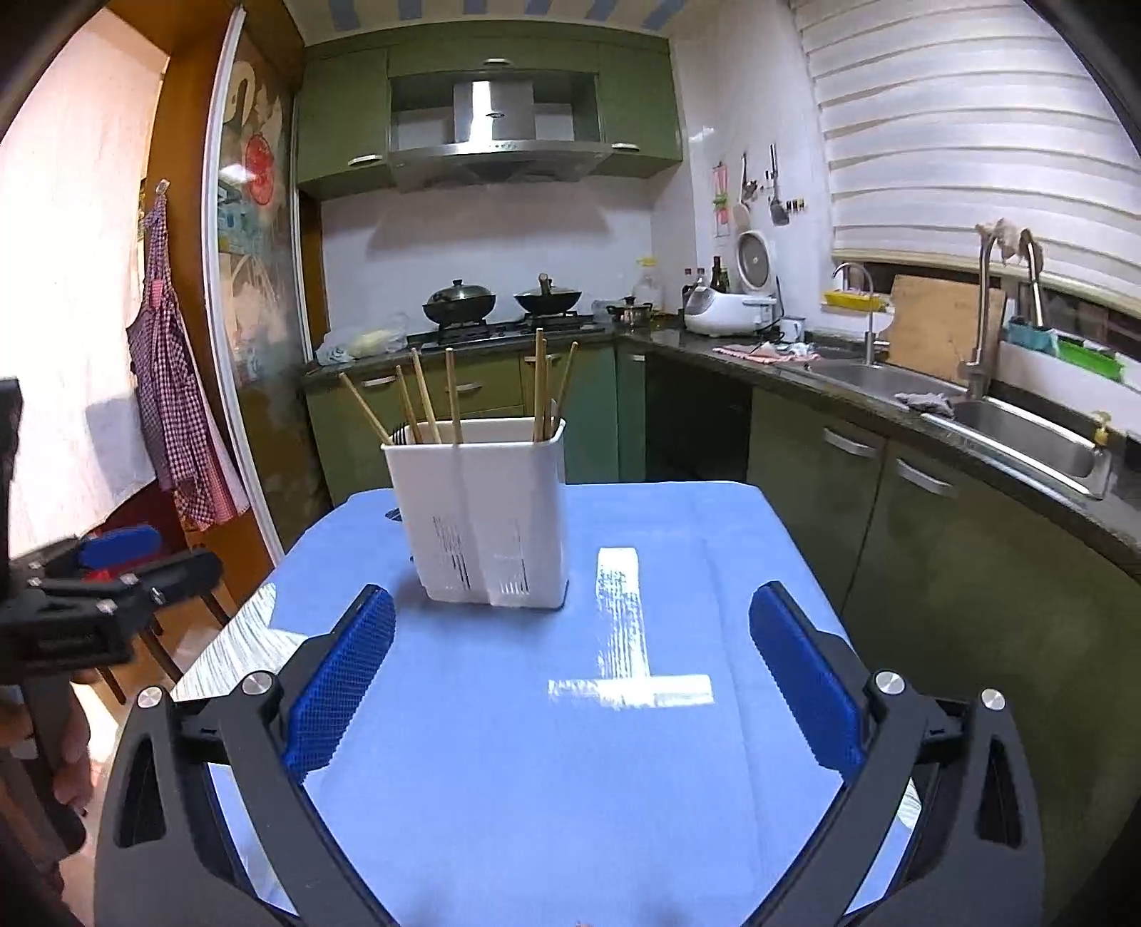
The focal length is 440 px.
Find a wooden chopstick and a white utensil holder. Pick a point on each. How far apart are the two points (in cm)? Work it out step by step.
Wooden chopstick: at (386, 439), depth ≈ 33.8 cm
White utensil holder: at (481, 503), depth ≈ 33.4 cm
Offset in the image plane ≈ 9.6 cm
Depth offset = 33.8 - 33.4 = 0.4 cm
Total distance = sqrt(offset in the image plane^2 + depth offset^2) = sqrt(9.6^2 + 0.4^2) = 9.6 cm
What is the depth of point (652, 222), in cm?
208.9
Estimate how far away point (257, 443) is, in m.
1.098
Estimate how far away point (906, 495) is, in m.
0.565
